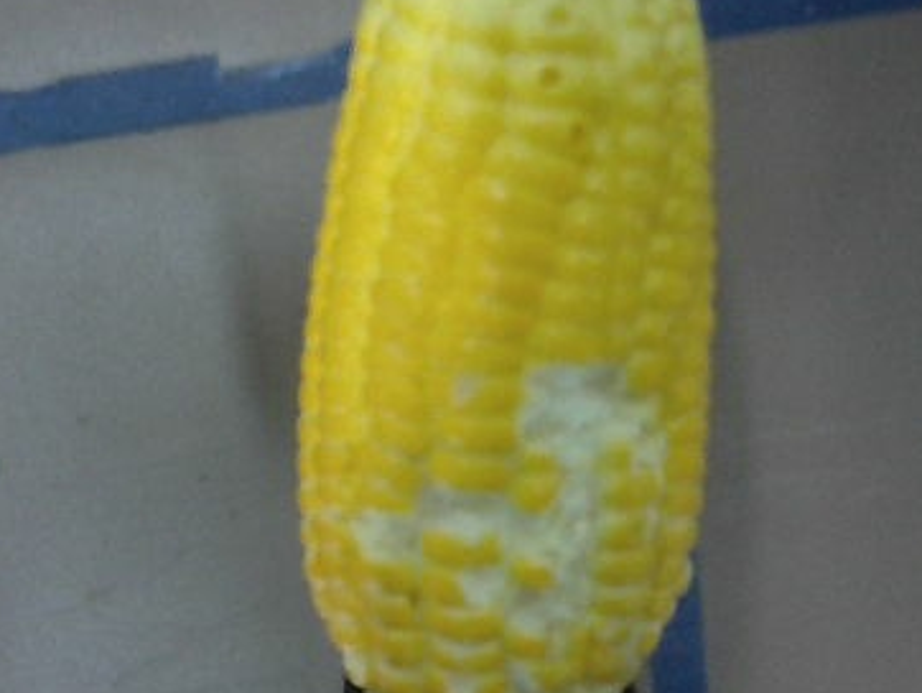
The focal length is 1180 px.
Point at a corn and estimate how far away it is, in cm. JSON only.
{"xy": [510, 340], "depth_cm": 12.1}
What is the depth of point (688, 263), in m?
0.127
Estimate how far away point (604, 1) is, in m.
0.116
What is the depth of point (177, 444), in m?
0.222
